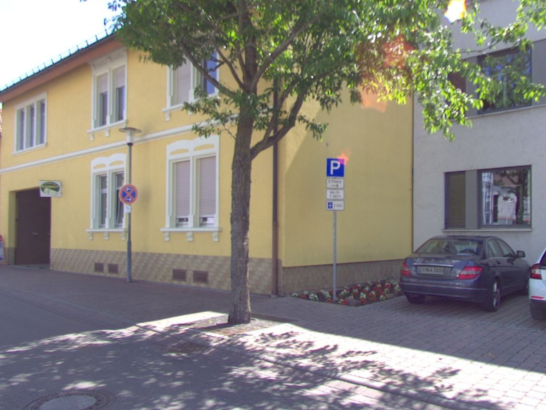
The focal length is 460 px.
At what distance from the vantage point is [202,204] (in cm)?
1246

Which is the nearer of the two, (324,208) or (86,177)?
(324,208)

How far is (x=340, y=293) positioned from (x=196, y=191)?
4.78 m

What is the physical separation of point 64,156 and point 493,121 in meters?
14.8

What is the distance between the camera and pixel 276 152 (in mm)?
10360

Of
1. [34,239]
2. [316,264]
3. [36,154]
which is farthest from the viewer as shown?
[34,239]

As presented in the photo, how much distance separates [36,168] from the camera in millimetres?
19469

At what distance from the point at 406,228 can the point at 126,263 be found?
8.81m

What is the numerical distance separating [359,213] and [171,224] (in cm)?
529

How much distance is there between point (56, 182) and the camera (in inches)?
702

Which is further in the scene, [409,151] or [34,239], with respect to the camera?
[34,239]

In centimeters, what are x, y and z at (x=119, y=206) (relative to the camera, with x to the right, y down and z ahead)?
(-511, 6, 1569)

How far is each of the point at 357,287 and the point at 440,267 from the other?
11.3 feet

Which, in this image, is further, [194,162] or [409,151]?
[409,151]

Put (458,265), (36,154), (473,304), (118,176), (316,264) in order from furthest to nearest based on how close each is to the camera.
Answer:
1. (36,154)
2. (118,176)
3. (316,264)
4. (473,304)
5. (458,265)

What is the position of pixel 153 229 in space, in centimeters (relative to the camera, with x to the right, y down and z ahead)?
(-348, 69, 1366)

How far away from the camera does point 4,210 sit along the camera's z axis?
21.6 m

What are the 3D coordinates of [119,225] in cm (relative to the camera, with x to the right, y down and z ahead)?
(-513, 67, 1576)

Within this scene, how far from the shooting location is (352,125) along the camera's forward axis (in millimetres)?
12135

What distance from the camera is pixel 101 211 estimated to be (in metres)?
16.4

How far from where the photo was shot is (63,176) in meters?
17.8

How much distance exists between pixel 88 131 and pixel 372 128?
9.84 meters

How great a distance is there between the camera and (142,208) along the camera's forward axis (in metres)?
14.1
